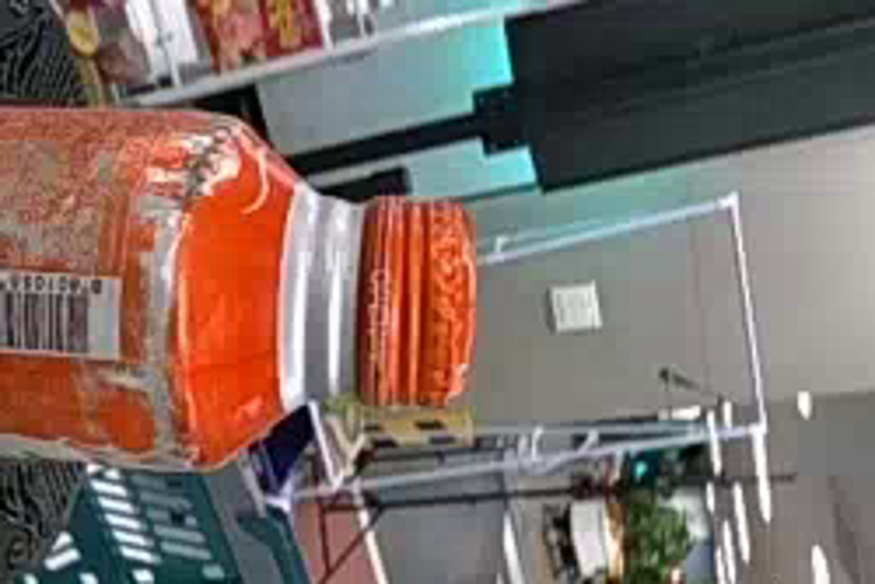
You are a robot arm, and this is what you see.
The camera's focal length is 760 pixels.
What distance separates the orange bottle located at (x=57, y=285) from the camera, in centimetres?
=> 11.2 centimetres
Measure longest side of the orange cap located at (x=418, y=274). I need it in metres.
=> 0.033 metres
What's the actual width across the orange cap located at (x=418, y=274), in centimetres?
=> 1.9 centimetres
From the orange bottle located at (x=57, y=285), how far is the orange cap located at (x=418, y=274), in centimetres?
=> 5.5 centimetres
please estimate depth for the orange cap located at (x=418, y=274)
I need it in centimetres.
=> 12.4 centimetres
